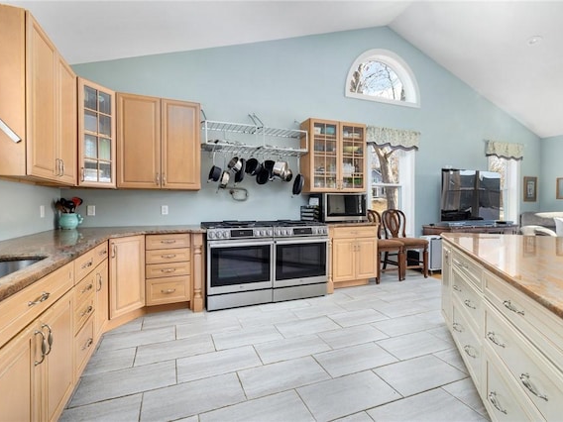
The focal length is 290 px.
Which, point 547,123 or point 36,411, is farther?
point 547,123

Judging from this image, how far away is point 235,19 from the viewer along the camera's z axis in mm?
3187

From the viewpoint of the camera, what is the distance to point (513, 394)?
48.2 inches

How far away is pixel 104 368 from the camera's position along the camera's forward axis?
191 centimetres

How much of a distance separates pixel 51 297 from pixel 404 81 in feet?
18.2

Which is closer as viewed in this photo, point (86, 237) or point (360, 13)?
point (86, 237)

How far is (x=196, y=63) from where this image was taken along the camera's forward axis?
3.53 meters

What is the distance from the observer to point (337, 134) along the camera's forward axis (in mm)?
3949

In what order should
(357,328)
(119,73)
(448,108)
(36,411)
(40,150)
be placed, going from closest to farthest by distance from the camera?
(36,411) < (40,150) < (357,328) < (119,73) < (448,108)

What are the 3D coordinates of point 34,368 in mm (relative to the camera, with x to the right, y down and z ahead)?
(-977, 620, 1101)

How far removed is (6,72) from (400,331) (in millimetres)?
3380

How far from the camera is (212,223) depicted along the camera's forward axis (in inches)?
133

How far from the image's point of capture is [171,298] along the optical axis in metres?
2.89

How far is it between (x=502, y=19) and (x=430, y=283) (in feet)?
12.0

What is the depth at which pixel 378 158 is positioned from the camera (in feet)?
16.0

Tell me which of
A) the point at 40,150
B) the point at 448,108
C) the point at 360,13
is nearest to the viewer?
the point at 40,150

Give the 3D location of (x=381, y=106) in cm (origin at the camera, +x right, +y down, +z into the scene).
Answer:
(159, -168, 470)

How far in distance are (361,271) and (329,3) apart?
3.35m

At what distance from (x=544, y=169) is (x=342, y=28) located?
530 centimetres

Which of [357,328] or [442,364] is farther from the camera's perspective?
[357,328]

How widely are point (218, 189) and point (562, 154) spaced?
6930 mm

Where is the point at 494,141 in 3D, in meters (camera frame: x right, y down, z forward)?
(4.01, -1.32, 5.62)

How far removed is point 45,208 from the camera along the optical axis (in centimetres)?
261
